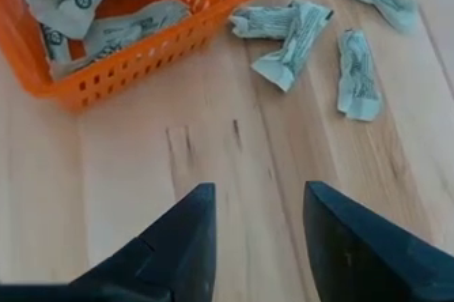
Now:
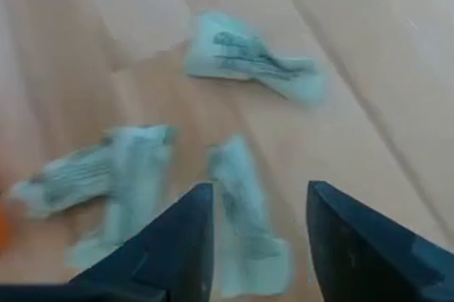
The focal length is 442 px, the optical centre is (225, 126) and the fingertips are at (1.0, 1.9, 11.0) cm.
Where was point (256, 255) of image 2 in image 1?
[364, 95]
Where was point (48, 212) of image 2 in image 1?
[244, 35]
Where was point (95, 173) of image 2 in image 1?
[277, 23]
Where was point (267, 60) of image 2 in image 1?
out of view
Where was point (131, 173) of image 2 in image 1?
[305, 27]
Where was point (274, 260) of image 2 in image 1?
[374, 102]
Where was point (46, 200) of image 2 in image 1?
[247, 27]
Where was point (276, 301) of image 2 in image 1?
[368, 125]
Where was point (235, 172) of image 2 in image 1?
[362, 48]
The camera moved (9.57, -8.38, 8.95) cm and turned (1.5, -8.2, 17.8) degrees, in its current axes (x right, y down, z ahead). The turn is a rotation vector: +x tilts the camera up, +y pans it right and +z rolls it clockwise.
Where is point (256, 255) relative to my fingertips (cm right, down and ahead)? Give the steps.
Same point in image 1: (364, 95)
Lens distortion: small
Corrected for the turn = (364, 95) rotated by (-1.5, 8.2, -17.8) degrees = (420, 52)
Disparity in y = 52 - 255 = -203 px
Pixels from centre = 52 - 126 = -74 px
Depth = (focal length * move down - pixels from centre * move ahead) / disparity = (442 * (-8.38) - (-74) * 8.95) / (-203) = (-3703.96 - (-662.3)) / (-203) = -3041.66 / (-203) = 15.0 cm
Right of the camera = (x - centre x) * depth / focal length = (256 - 225) * 15.0 / 442 = 1.1 cm
Down from the camera = (y - centre y) * depth / focal length = (255 - 126) * 15.0 / 442 = 4.4 cm
Offset = (right, down, depth) - fingertips = (1.1, 4.4, 15.0) - (1.0, 1.9, 11.0) = (0.1, 2.5, 4.0) cm
If I closed now, would that point be between the fingertips? no
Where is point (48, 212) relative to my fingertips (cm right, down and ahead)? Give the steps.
Same point in image 1: (244, 35)
Lens distortion: small
Corrected for the turn = (244, 35) rotated by (-1.5, 8.2, -17.8) degrees = (280, 35)
Disparity in x = 280 - 48 = 232 px
Pixels from centre = 280 - 225 = 55 px
Depth = (focal length * move right - pixels from centre * move ahead) / disparity = (442 * 9.57 - 55 * 8.95) / 232 = (4229.94 - 492.25) / 232 = 3737.69 / 232 = 16.1 cm
Right of the camera = (x - centre x) * depth / focal length = (48 - 225) * 16.1 / 442 = -6.4 cm
Down from the camera = (y - centre y) * depth / focal length = (212 - 126) * 16.1 / 442 = 3.1 cm
Offset = (right, down, depth) - fingertips = (-6.4, 3.1, 16.1) - (1.0, 1.9, 11.0) = (-7.4, 1.2, 5.1) cm
If I closed now, would that point be between the fingertips? no
